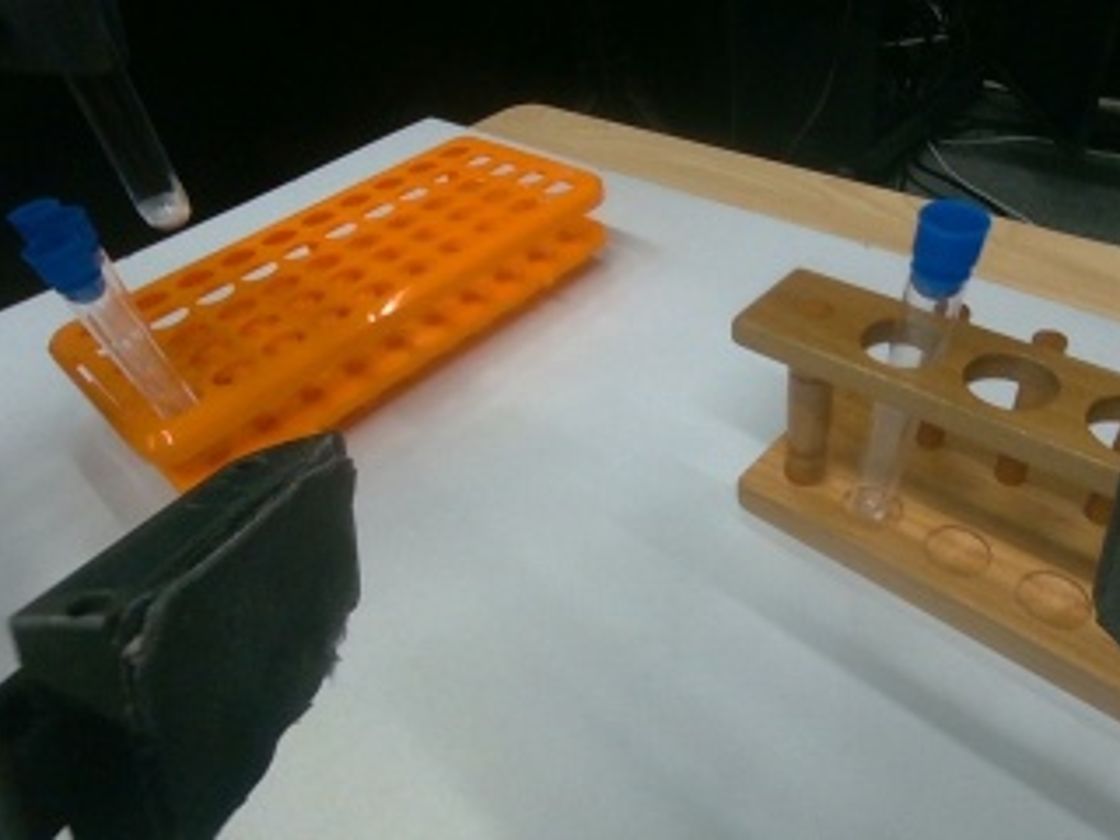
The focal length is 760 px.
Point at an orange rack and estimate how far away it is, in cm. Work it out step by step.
Location: (316, 313)
Edges: (110, 418), (599, 183)
Apparent span = √((599 − 110)² + (418 − 183)²) = 543 px
Physical span ≈ 23.8 cm
Depth = focal length × physical span / apparent span = 760 × 23.8 / 543 = 33.3 cm
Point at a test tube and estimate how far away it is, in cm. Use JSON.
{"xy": [953, 222], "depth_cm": 17.5}
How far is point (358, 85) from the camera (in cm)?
123.2
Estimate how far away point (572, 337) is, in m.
0.373
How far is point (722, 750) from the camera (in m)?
0.216
